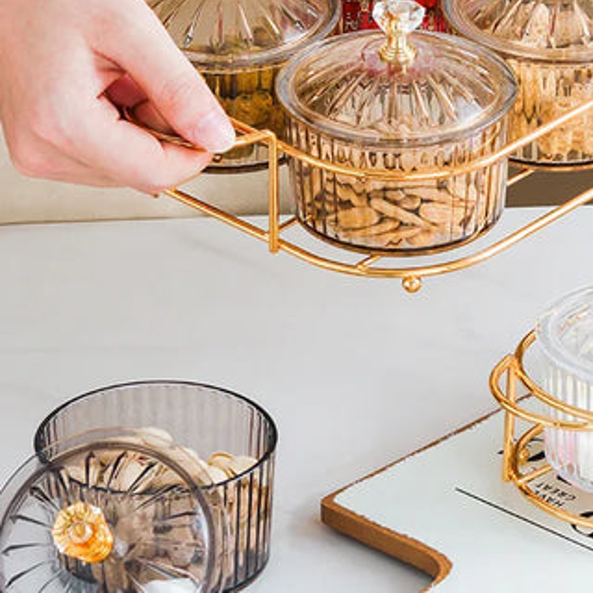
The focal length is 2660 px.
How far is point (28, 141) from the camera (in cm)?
110.4
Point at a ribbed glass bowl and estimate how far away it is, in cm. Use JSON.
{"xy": [197, 434], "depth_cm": 119.3}
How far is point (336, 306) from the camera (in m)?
1.37
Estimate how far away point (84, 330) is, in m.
1.34
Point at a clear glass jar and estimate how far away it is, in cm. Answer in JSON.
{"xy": [397, 134], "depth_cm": 108.3}
